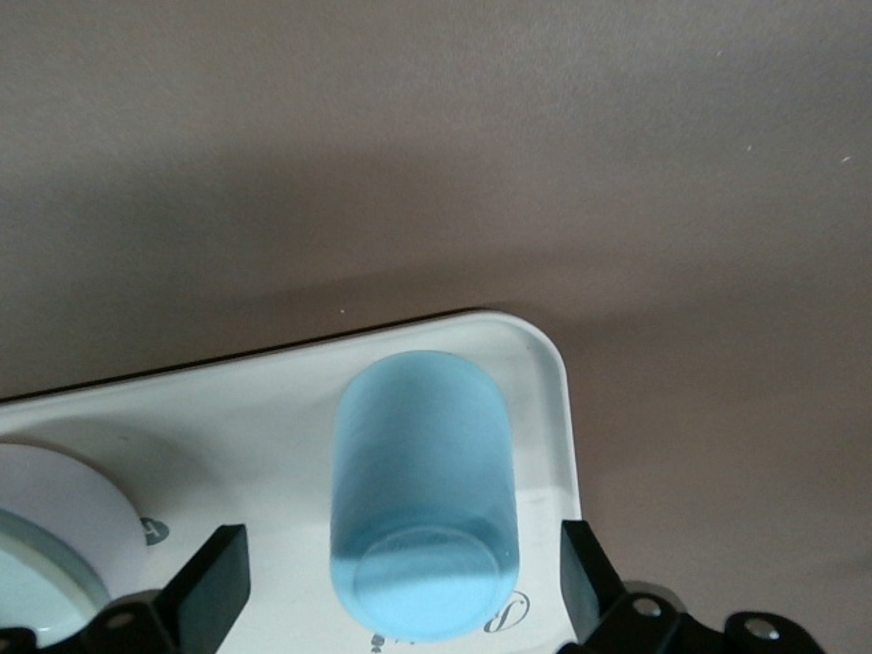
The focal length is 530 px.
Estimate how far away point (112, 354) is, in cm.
21.5
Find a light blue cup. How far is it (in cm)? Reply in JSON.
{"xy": [425, 518], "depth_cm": 13.8}
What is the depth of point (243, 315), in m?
0.213
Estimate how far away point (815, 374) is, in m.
0.239
